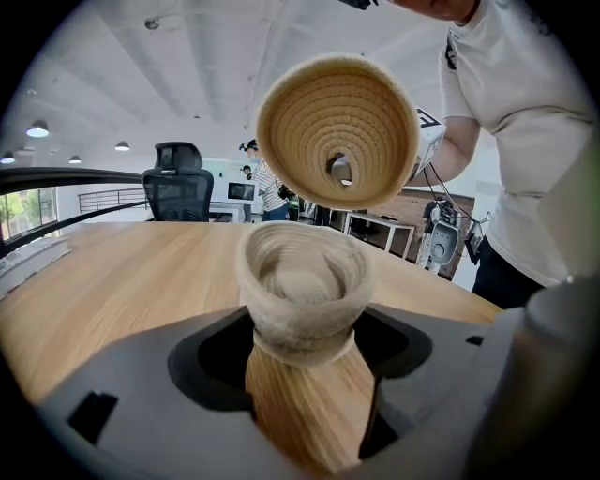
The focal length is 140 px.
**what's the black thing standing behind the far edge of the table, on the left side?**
an office chair

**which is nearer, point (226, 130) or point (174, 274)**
Point (174, 274).

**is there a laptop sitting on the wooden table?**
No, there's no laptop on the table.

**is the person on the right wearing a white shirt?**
yes, a white one

